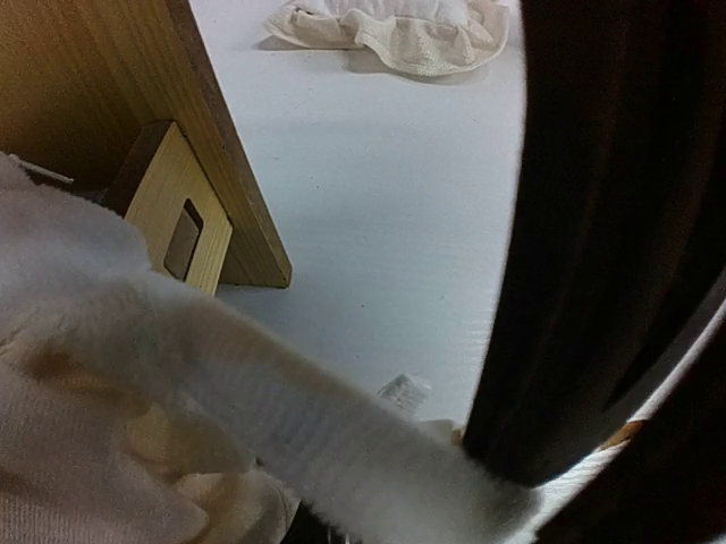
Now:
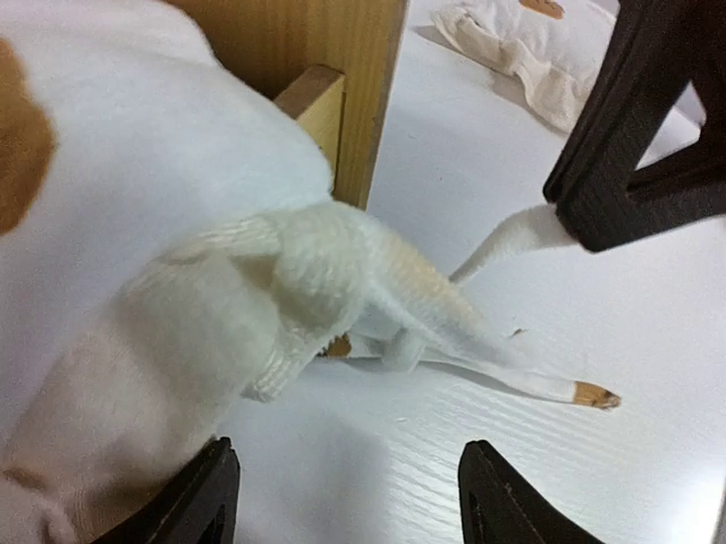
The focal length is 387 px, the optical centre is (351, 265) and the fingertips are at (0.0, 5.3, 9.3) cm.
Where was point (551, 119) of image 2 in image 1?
[417, 70]
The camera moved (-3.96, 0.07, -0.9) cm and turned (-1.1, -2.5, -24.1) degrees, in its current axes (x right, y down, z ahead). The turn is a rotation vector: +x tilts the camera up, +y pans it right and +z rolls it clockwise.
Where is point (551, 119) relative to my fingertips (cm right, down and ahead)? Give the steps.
Match in image 1: (417, 70)
Lens distortion: too large to triangulate
Estimated depth ≈ 24.6 cm
Right of the camera ≈ 14.8 cm
Down from the camera ≈ -10.8 cm
From the fingertips = (right, down, depth) - fingertips = (14.8, -10.8, 24.6) - (0.0, 5.3, 9.3) = (14.8, -16.1, 15.3) cm
If I closed now, would that point be between the fingertips? no
